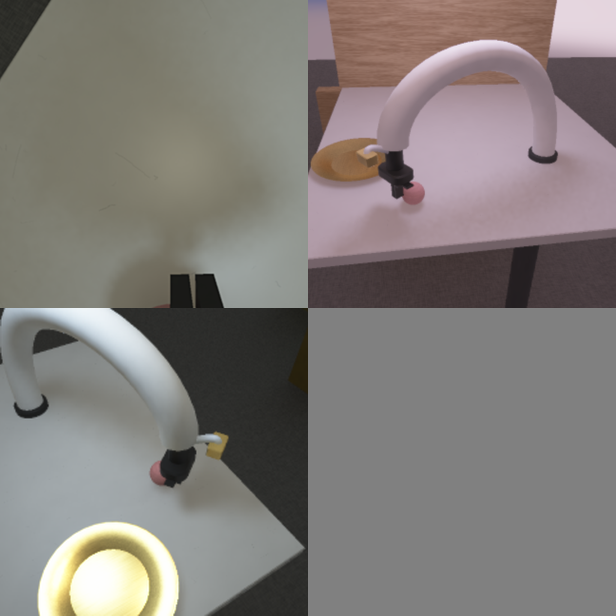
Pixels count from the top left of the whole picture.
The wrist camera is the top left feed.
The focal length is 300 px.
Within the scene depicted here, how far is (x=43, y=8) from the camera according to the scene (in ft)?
3.217

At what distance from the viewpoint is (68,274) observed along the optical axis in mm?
164

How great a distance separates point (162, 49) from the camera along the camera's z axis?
15.2 centimetres

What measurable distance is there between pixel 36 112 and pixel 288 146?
13.1 cm

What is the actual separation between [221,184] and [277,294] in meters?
0.065

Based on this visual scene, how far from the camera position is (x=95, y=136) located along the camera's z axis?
158 millimetres

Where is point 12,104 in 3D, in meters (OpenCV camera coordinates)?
(-0.074, -0.026, 0.161)

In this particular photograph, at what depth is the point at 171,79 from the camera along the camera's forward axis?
153 mm

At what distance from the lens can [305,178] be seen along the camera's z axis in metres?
0.149

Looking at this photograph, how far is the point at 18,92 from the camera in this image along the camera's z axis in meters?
0.161

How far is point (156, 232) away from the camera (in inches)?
6.22

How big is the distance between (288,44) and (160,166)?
88mm

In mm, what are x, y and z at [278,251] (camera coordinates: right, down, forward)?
(65, 51, 152)

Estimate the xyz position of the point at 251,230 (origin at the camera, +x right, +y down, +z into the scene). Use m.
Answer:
(0.051, 0.040, 0.153)

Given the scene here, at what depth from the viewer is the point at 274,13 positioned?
146mm
